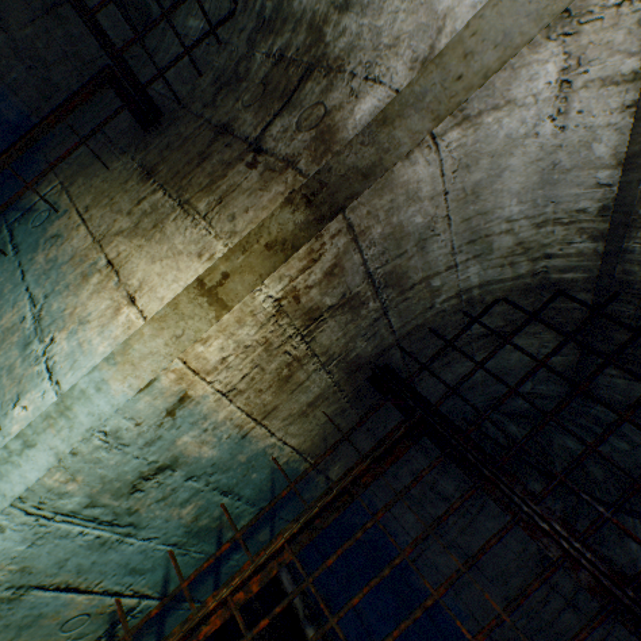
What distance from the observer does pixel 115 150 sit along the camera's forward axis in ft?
6.51

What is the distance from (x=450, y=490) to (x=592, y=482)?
5.88ft

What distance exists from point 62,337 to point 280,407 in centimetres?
84

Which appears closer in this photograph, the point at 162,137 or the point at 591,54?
the point at 591,54

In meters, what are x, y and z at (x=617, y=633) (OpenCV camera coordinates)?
(1.96, 2.10, 3.13)

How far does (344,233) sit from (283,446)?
1.02 metres

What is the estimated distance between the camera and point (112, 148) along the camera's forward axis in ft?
6.60

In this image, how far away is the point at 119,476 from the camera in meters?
1.40

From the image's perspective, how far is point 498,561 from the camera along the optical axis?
438 cm

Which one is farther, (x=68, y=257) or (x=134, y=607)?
(x=134, y=607)

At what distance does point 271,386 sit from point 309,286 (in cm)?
43

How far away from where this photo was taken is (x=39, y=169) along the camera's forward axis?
2247 mm

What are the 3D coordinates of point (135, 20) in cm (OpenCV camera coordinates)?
(-187, -302, 418)

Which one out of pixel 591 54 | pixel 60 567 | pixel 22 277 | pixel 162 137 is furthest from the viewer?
pixel 162 137

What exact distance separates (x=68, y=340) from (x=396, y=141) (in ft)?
3.91

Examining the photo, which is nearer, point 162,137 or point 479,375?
point 162,137

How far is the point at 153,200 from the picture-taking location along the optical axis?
1606 mm

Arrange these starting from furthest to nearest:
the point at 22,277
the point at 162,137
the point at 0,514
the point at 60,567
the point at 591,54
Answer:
the point at 162,137, the point at 22,277, the point at 60,567, the point at 0,514, the point at 591,54

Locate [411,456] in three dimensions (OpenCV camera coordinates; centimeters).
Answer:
(113, 173, 567)

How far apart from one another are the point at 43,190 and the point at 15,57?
3258mm

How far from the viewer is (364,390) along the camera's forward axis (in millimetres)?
2068

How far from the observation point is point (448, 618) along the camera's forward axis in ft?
13.9

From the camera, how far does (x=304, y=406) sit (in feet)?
6.04
